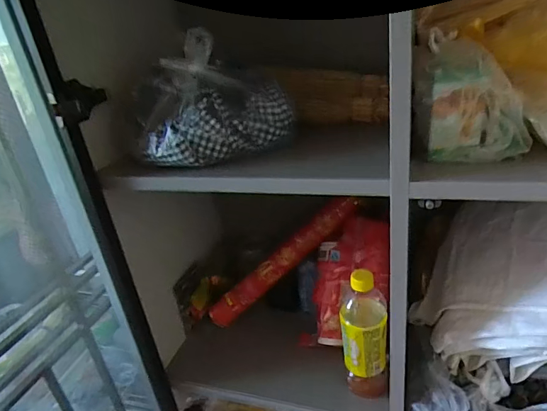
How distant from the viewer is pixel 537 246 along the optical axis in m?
0.512

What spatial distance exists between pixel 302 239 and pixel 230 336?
271 millimetres

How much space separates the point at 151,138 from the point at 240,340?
0.513 metres

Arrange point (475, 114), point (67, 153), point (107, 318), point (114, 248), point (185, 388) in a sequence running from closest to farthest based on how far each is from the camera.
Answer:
point (475, 114)
point (67, 153)
point (114, 248)
point (185, 388)
point (107, 318)

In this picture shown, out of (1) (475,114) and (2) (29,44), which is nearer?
(1) (475,114)

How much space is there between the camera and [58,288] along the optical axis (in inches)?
31.09

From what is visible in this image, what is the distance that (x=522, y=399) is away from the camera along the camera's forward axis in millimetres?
591

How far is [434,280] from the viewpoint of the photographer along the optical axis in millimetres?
609

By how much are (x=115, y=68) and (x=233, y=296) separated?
18.17 inches

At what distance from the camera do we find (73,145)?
0.508 meters

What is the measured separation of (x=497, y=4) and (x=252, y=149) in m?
0.320

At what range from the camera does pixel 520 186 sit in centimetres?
45.9

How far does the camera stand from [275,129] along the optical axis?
52.1 centimetres

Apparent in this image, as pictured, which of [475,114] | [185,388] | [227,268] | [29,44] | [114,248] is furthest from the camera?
[227,268]

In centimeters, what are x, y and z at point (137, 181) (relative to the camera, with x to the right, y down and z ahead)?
(-18.3, -3.2, 54.3)

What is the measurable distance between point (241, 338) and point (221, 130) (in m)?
0.519

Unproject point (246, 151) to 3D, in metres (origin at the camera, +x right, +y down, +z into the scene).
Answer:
(-0.036, -0.070, 0.526)

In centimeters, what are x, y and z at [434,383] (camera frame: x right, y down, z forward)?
(22.5, 24.8, 56.4)

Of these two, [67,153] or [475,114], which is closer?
[475,114]

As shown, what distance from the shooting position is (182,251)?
0.845 meters

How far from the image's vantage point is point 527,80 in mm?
407

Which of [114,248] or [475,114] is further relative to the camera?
[114,248]

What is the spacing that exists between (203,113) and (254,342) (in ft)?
1.794
